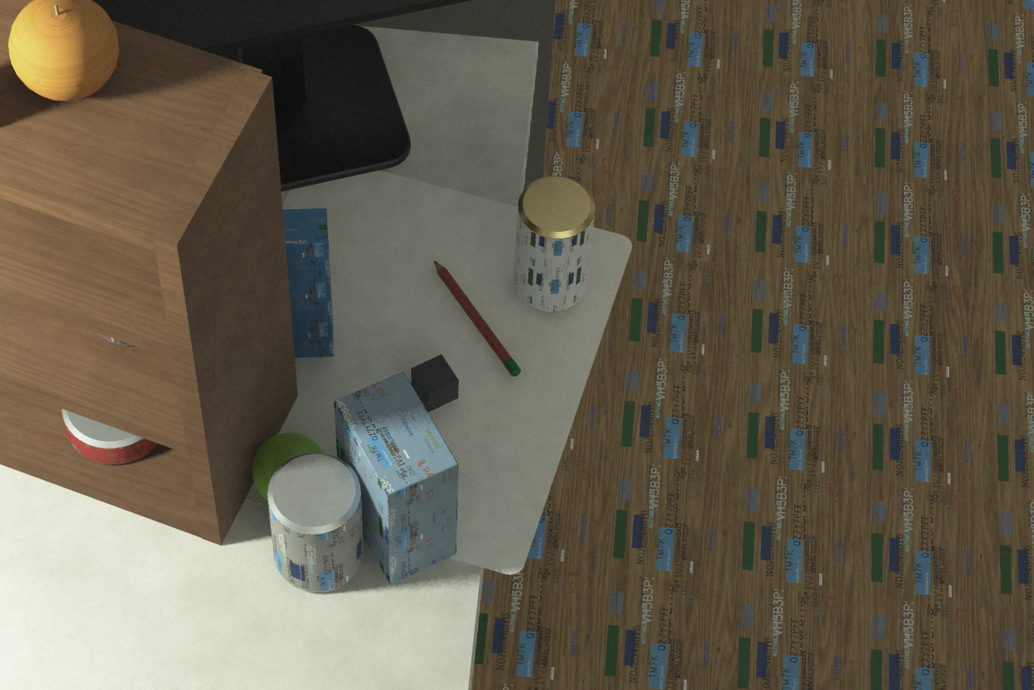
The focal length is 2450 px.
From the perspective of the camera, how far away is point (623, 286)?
3.33m

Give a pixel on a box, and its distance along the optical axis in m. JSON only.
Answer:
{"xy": [399, 476], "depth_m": 1.901}

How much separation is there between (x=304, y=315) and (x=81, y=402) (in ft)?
0.78

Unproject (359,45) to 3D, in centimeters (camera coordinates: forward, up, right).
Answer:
(231.3, 28.3, -14.9)

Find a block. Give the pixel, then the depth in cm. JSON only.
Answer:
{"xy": [435, 383], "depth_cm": 209.1}

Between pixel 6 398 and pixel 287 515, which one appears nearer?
pixel 287 515

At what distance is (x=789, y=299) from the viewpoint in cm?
332.7

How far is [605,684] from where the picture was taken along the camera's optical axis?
3010mm

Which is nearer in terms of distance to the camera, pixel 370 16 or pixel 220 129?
pixel 220 129

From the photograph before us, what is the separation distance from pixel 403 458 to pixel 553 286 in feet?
0.94

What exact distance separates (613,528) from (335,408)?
1.23 metres

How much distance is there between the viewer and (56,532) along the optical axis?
2037mm

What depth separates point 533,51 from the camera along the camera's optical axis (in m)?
2.33

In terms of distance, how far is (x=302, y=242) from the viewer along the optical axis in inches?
78.37

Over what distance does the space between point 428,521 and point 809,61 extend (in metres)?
1.75

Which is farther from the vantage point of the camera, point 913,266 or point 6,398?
point 913,266

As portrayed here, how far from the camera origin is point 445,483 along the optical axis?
6.313ft

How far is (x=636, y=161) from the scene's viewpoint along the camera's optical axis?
3443 mm

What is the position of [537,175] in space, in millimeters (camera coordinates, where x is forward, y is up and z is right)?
(2753, 191, 23)
